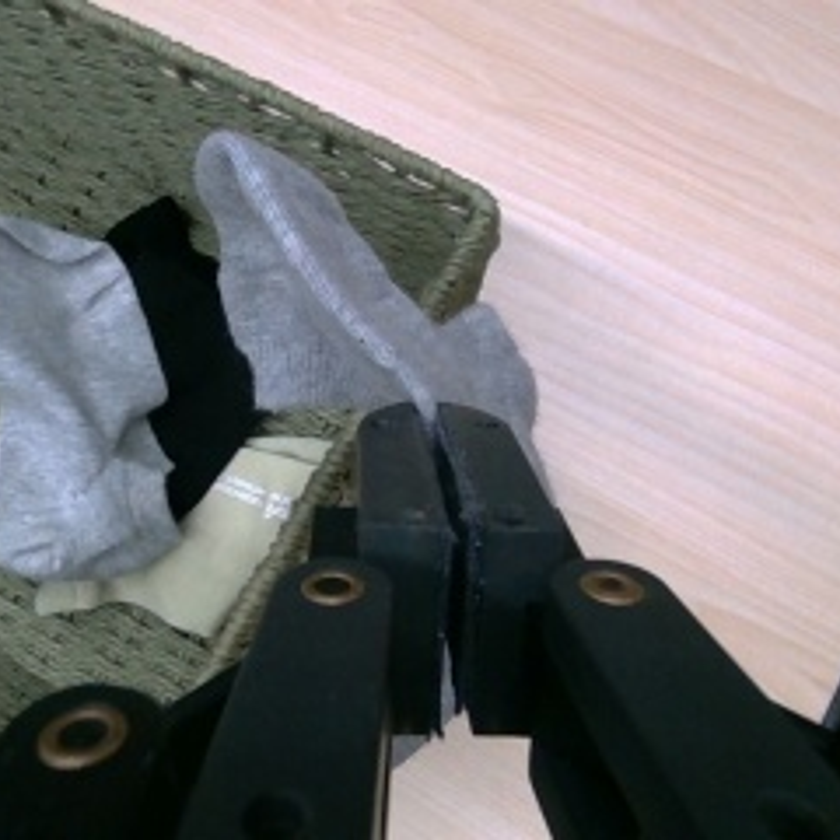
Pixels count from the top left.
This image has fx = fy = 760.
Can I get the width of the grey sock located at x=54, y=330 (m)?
0.058
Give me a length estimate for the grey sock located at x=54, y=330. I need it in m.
0.130
